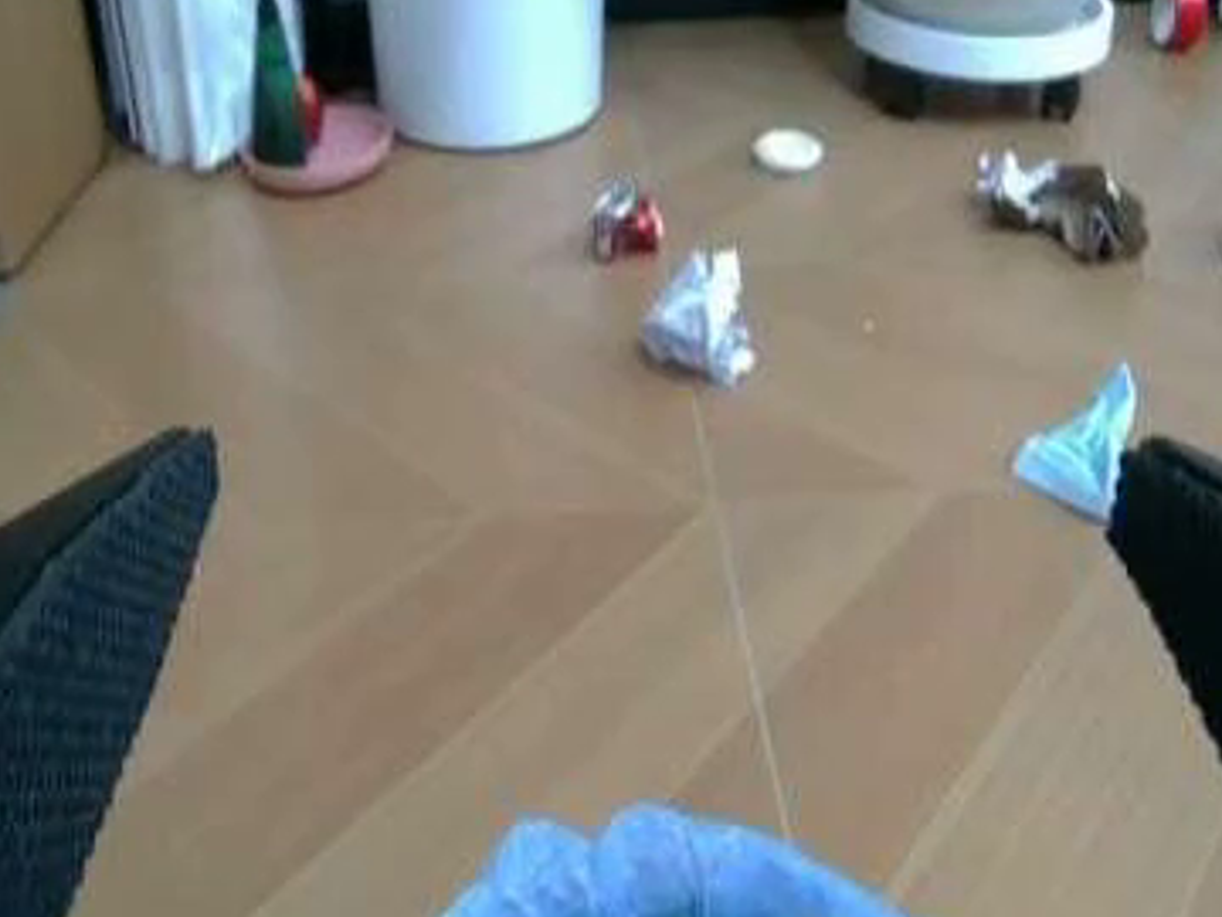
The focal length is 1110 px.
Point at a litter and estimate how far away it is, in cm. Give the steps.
Pixel: (694, 327)
Endpoints: (644, 331), (741, 314)
Size in the image = √((741 − 644)² + (331 − 314)²) = 98 px
True size ≈ 9.9 cm
Depth = focal length × true size ÷ size in the image = 1110 × 9.9 ÷ 98 = 112.1 cm
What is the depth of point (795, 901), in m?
0.36
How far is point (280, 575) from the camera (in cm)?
92.8
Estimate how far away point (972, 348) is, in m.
1.17
